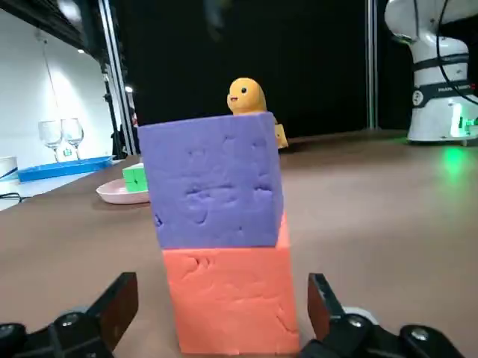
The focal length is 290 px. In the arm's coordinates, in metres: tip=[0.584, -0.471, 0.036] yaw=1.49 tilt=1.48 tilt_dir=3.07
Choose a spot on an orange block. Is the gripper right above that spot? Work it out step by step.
Orange block: at (228, 309)
Where the gripper would land: (234, 337)
Gap right in the picture ≈ 0.001 m
Gap up in the picture ≈ -0.014 m, after correcting for the viewing angle (in raw pixels, the point is above the landing spot)
Picture right, in the arm's axes = (cos(yaw), sin(yaw)) = (cos(1.49), sin(1.49)) = (0.081, 0.997)
Picture up, in the arm's axes = (-sin(yaw), cos(yaw)) = (-0.997, 0.081)
Move = gap right × picture right + gap up × picture up = 0.001 × (0.081, 0.997) + (-0.014) × (-0.997, 0.081) = (0.014, 0.000) m
Goal = tip + move = (0.584, -0.471) + (0.014, 0.000) = (0.598, -0.471) m
Distance to move = √(0.014² + 0.000²) = 0.014 m
Lined up (within 0.02 m)? 0.014 < 0.02, so yes
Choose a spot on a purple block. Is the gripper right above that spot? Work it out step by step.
Purple block: at (213, 183)
Where the gripper would land: (234, 337)
Gap right in the picture ≈ 0.004 m
Gap up in the picture ≈ -0.014 m, after correcting for the viewing angle (in raw pixels, the point is above the landing spot)
Picture right, in the arm's axes = (cos(yaw), sin(yaw)) = (cos(1.49), sin(1.49)) = (0.081, 0.997)
Picture up, in the arm's axes = (-sin(yaw), cos(yaw)) = (-0.997, 0.081)
Move = gap right × picture right + gap up × picture up = 0.004 × (0.081, 0.997) + (-0.014) × (-0.997, 0.081) = (0.014, 0.003) m
Goal = tip + move = (0.584, -0.471) + (0.014, 0.003) = (0.598, -0.468) m
Distance to move = √(0.014² + 0.003²) = 0.014 m
Lined up (within 0.02 m)? 0.014 < 0.02, so yes
